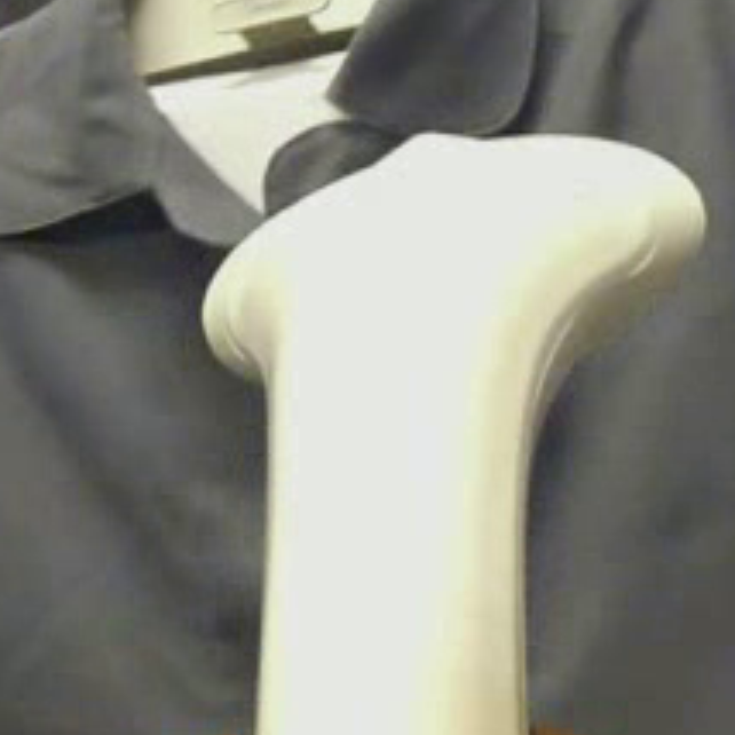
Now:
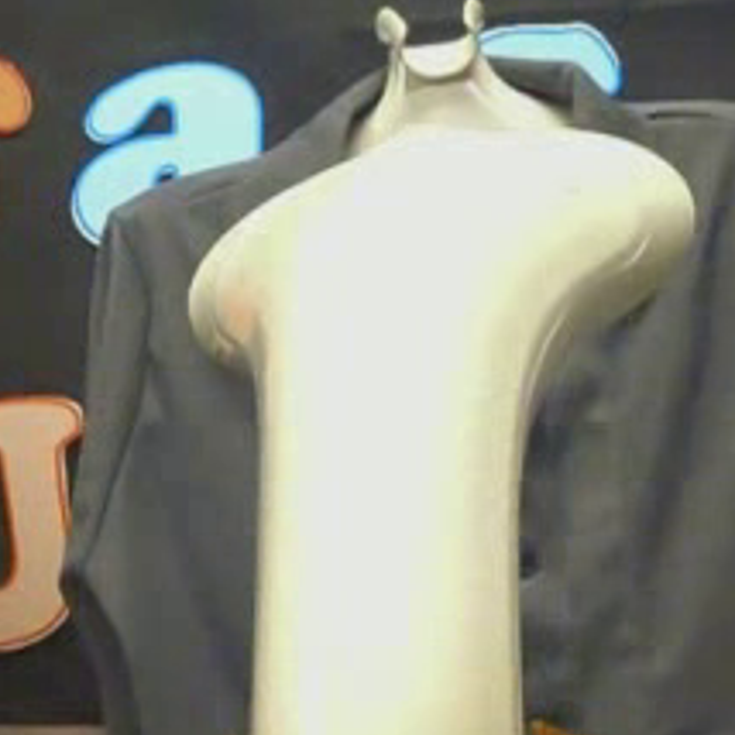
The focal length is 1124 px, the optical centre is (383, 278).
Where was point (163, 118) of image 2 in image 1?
hidden
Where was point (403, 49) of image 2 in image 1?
out of view
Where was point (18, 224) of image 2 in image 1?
out of view
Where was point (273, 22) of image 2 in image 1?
out of view
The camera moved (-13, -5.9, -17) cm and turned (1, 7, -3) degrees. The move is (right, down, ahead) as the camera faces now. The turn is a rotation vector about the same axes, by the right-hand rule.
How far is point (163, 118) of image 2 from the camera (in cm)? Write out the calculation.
In image 1: hidden, so can't triangulate
Estimated depth ≈ 125.5 cm
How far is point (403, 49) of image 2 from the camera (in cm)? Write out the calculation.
In image 1: out of view, so can't triangulate
Estimated depth ≈ 63.5 cm
